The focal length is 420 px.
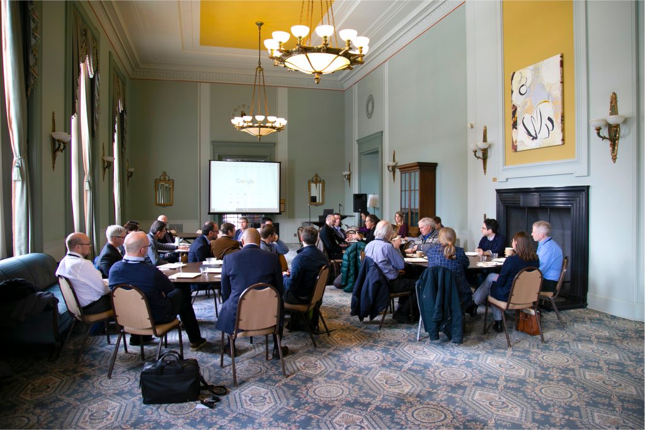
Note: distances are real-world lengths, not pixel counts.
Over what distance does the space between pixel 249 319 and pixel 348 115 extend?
12153 millimetres

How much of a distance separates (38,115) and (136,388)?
3948mm

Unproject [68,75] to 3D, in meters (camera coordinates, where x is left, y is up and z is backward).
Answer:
(3.96, 2.18, -6.60)

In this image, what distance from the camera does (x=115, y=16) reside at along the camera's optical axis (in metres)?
9.65

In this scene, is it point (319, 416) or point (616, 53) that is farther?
point (616, 53)

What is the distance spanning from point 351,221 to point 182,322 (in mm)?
10396

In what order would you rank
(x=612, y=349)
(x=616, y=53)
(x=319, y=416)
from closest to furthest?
(x=319, y=416), (x=612, y=349), (x=616, y=53)

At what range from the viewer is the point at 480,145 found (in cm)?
780

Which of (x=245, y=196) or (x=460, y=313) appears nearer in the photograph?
(x=460, y=313)

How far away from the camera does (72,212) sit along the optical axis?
6.88 m

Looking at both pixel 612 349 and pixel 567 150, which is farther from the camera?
pixel 567 150

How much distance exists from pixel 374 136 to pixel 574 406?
33.2 feet

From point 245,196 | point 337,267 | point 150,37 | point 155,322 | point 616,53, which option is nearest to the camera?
point 155,322

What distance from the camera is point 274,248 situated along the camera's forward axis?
19.7ft

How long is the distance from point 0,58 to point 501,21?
749 centimetres

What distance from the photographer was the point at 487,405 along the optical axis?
3172 millimetres

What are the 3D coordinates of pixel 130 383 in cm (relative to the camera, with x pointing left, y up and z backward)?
(161, -141, -355)

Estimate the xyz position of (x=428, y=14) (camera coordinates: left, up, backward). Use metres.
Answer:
(-2.36, 4.47, -9.46)

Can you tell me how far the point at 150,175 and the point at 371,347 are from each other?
11.3 meters

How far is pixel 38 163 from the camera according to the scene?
548cm

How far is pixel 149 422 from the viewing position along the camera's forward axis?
2.94 meters

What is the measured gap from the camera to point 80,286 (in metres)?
3.94

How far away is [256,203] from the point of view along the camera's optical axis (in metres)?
14.0
